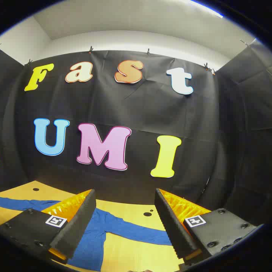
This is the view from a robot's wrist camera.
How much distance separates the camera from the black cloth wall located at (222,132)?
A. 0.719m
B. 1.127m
A

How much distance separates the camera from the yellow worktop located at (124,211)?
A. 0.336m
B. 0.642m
B

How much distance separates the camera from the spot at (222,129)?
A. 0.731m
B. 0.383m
A

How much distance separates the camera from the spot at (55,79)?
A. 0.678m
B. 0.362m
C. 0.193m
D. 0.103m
A

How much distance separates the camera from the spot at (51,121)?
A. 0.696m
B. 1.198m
A

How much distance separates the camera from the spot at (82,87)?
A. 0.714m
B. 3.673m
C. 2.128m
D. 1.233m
A

